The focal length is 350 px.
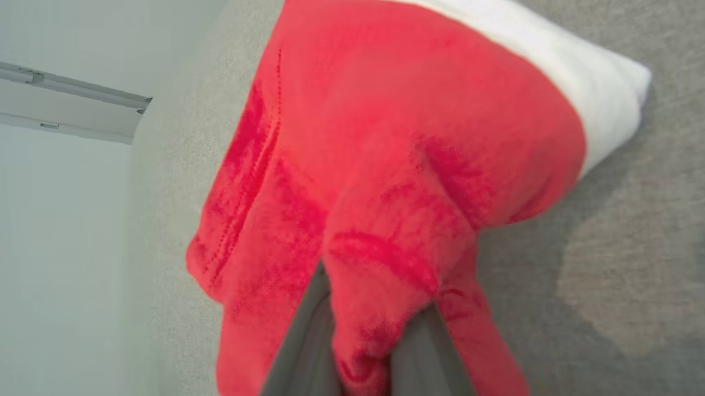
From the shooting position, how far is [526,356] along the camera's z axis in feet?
0.372

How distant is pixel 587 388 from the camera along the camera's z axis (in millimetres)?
102

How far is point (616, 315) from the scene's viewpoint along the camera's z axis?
0.099 metres

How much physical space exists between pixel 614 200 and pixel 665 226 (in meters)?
0.014

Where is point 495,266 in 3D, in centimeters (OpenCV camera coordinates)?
(5.0, 2.4, 12.2)

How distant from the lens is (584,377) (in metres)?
0.103

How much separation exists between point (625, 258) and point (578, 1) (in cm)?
8.4

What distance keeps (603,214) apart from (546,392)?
57mm

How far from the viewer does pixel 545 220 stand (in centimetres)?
11.3

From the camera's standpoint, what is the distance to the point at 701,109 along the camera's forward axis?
90mm

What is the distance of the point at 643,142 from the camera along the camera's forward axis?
9.8 cm

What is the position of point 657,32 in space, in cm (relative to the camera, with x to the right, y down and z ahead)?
(8.9, -4.8, 9.8)

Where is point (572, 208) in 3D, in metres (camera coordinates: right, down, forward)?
(0.068, 0.003, 0.109)

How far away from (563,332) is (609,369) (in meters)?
0.014

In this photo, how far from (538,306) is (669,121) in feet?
0.214

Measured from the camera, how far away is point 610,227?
10.2 centimetres

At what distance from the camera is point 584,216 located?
106 mm

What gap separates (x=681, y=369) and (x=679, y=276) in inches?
0.95
